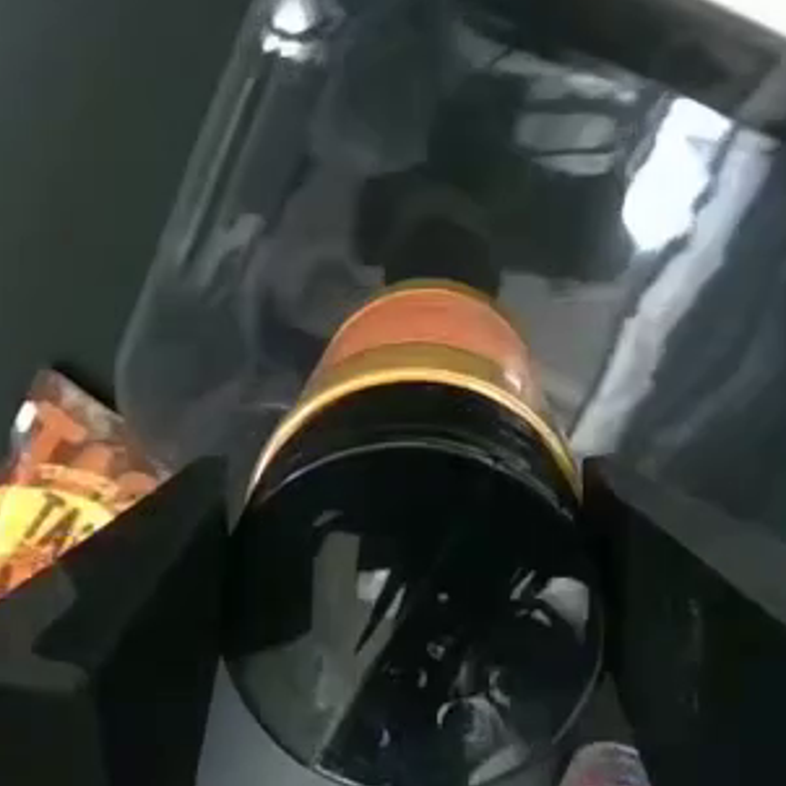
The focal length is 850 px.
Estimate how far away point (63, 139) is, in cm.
26.6
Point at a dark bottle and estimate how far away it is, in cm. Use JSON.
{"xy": [399, 625], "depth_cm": 9.2}
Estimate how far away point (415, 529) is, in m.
0.09
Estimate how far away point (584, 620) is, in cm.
8.9
